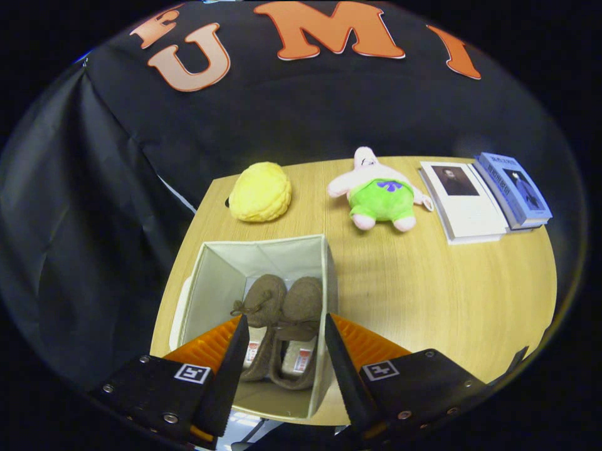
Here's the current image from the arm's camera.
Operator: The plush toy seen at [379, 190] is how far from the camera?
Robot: About 36.0 cm.
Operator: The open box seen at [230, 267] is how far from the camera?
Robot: About 34.3 cm.
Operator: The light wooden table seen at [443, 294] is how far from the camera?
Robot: About 30.3 cm.
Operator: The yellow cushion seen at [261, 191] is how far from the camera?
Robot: About 44.4 cm.
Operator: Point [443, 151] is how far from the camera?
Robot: About 54.3 cm.
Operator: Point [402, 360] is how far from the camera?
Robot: About 6.7 cm.
